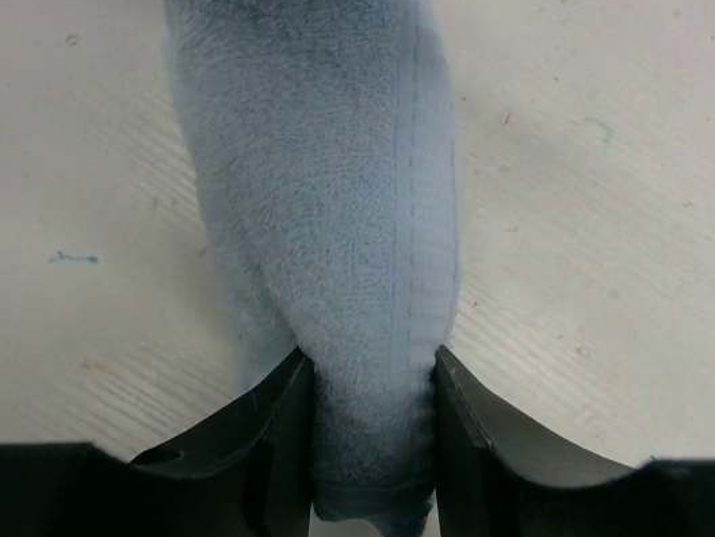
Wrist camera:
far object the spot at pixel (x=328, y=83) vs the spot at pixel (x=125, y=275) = spot at pixel (x=125, y=275)
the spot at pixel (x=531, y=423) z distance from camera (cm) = 8.9
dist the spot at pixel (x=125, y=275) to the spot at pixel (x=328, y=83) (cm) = 9.8
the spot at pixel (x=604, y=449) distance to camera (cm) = 18.2
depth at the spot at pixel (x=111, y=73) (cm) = 19.6
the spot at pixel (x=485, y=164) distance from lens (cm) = 19.8
